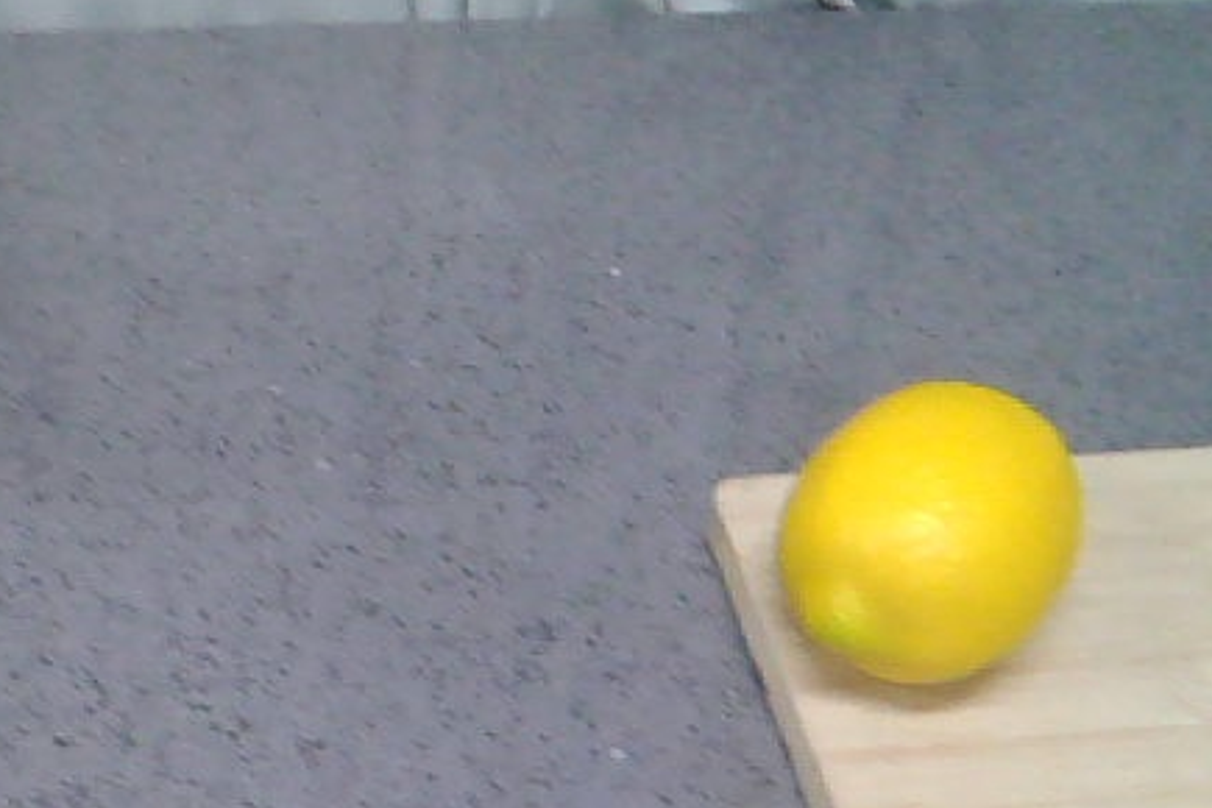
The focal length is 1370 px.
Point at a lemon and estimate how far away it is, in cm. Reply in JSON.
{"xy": [929, 530], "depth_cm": 31.1}
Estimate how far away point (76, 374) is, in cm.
45.9
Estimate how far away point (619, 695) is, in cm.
37.1
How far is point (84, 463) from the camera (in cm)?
42.9
